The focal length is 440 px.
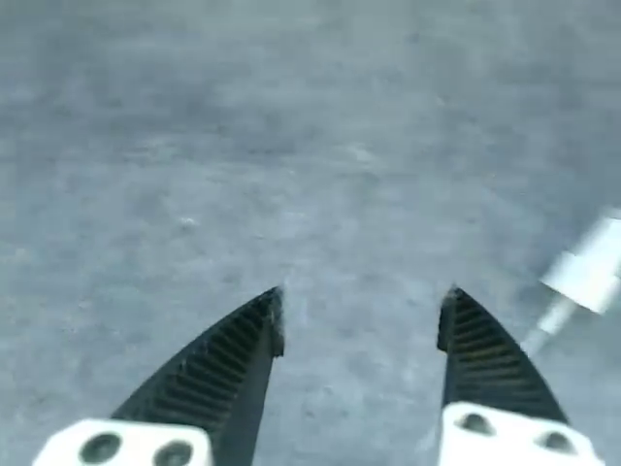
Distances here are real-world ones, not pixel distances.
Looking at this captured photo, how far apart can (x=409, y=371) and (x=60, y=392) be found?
0.624 ft

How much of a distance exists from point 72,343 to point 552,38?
26.5 cm

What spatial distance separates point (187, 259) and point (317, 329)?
0.072m

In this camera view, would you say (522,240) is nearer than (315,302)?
Yes

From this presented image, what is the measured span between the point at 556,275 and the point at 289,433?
0.150 meters

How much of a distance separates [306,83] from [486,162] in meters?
0.082

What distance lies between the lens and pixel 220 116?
0.638 feet

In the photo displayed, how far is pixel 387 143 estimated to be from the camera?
0.186 meters

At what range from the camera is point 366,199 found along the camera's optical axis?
0.635 feet

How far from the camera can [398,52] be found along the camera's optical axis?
0.178 meters

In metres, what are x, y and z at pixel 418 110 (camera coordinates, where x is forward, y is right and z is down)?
(0.181, 0.045, -0.050)

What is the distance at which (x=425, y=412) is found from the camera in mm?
214

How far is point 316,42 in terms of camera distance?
0.595 ft

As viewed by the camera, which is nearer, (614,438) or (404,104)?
(404,104)

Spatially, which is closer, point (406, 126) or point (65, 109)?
point (406, 126)

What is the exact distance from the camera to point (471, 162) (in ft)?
0.601

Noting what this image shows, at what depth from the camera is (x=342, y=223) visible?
19.8 centimetres

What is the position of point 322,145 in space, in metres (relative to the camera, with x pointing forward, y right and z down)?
(0.191, 0.005, -0.038)

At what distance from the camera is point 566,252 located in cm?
18.6

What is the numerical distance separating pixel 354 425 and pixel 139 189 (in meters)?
0.157

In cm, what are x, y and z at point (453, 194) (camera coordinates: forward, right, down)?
(18.7, 6.1, -1.6)
